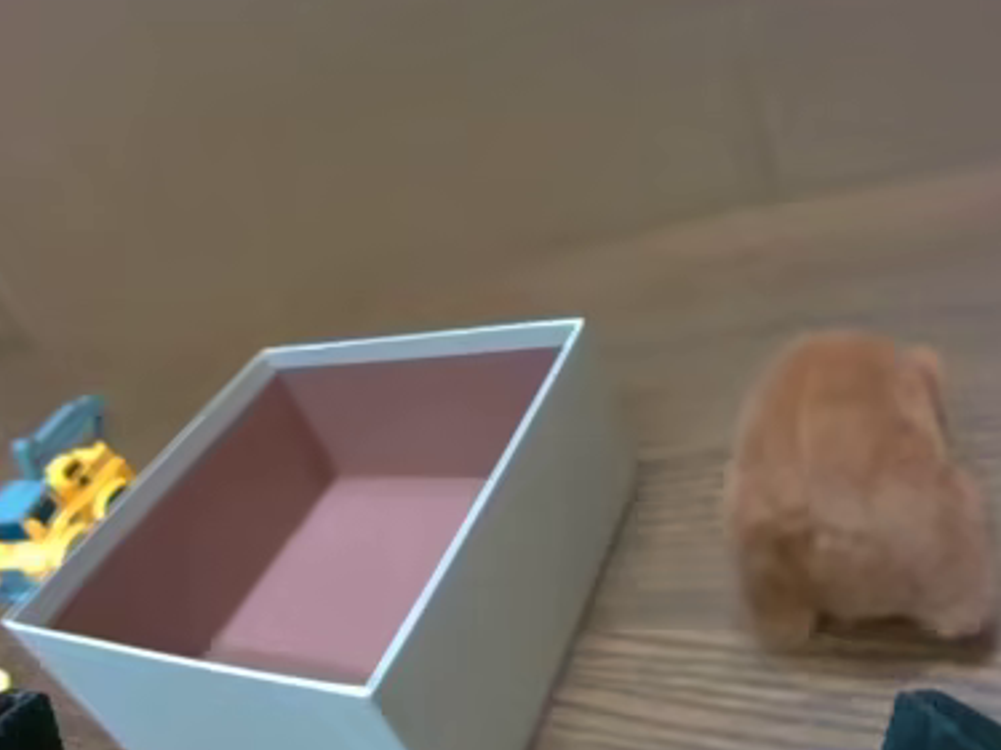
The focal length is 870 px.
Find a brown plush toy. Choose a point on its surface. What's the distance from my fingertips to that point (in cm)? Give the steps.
Where the fingertips would meet: at (457, 741), depth ≈ 9.5 cm
Brown plush toy: at (850, 495), depth ≈ 26.9 cm
Ahead = object depth − fingertip depth = 26.9 − 9.5 = 17.4 cm
Right of the fingertips ≈ 12.2 cm
Down from the fingertips ≈ -1.3 cm
Distance = √(ahead² + right² + down²) = √(17.4² + 12.2² + (-1.3)²) = 21.3 cm
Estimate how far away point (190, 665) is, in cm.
27.2
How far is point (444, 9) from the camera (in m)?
0.598
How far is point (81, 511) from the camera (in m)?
0.512
